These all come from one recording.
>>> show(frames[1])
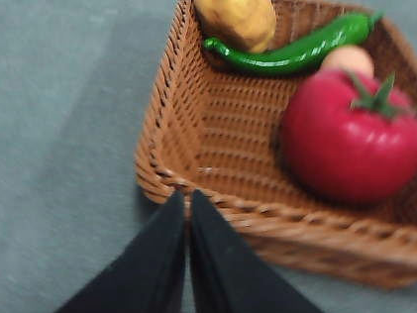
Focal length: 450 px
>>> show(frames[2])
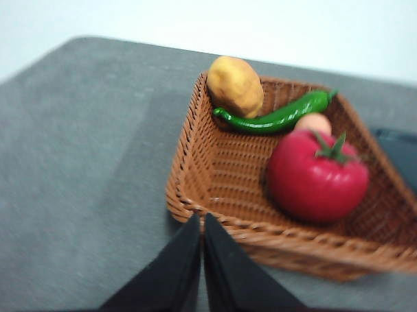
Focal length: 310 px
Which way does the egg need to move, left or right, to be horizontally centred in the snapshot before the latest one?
left
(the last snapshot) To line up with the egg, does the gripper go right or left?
right
